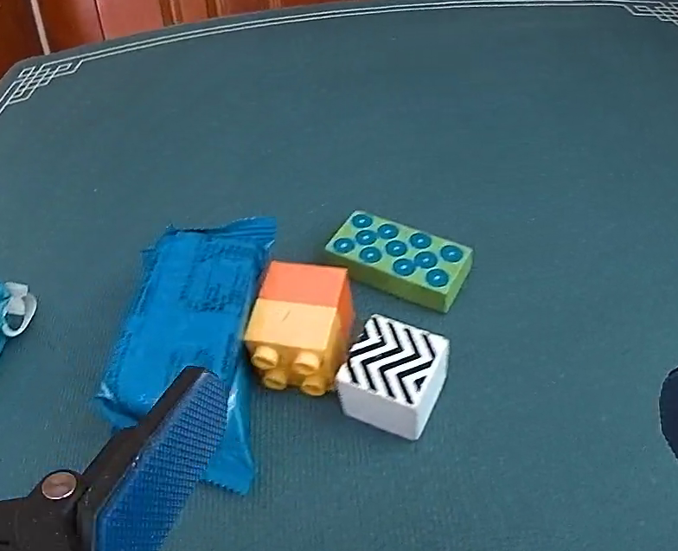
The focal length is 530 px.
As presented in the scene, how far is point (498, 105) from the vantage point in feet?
1.077

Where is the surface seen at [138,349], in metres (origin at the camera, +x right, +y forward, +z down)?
(-0.070, 0.176, 0.027)

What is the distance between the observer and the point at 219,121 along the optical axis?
0.348 meters

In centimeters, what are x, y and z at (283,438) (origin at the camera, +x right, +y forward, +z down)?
(-2.3, 19.7, 6.2)

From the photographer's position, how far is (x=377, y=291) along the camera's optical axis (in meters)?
0.238

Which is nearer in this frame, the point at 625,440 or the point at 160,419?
the point at 160,419

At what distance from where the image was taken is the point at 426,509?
0.172 meters

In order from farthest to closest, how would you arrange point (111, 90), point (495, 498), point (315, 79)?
point (111, 90), point (315, 79), point (495, 498)

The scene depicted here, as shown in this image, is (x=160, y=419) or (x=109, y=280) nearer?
(x=160, y=419)

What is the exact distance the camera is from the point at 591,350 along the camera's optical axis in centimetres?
20.3

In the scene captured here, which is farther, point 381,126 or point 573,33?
point 573,33

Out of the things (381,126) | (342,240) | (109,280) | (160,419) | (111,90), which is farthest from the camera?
(111,90)

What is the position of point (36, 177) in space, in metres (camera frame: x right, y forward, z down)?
(-0.219, 0.333, -0.061)

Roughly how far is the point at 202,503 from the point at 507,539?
10.9 cm

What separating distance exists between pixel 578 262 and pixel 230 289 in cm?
15.9

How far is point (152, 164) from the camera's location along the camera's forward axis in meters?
0.323

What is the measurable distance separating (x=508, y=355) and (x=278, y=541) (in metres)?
0.116

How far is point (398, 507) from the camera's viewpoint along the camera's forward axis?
17.5 centimetres

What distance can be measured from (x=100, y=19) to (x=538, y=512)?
3.101 feet

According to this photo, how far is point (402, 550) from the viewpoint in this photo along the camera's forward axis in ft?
0.538

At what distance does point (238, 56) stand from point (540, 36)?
25.6 cm

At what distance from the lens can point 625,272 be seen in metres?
0.227

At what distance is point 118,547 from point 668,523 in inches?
6.85
